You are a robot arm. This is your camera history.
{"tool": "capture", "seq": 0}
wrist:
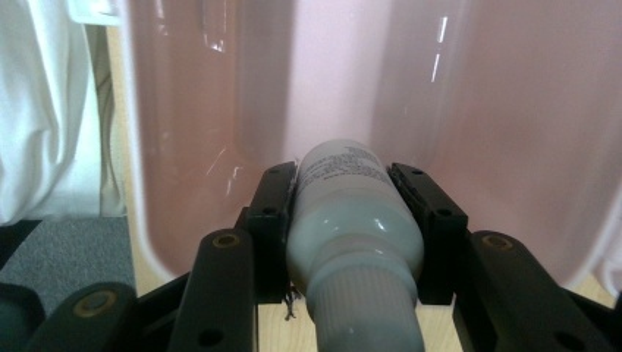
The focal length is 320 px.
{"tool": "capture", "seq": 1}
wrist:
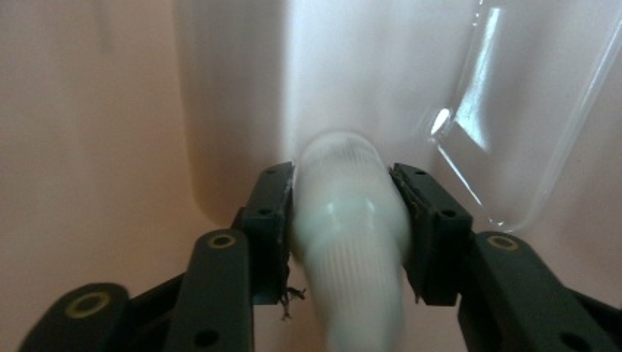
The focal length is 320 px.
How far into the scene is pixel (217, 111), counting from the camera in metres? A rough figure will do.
Around 0.12 meters.
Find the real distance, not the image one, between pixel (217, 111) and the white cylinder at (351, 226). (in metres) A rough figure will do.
Around 0.07 meters.
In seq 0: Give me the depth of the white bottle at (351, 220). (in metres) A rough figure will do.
Around 0.07 meters.
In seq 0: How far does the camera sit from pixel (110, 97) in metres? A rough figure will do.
Around 0.24 meters.
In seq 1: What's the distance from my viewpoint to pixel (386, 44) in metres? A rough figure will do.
Around 0.09 meters.
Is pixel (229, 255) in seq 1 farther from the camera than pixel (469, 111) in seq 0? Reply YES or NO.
NO.
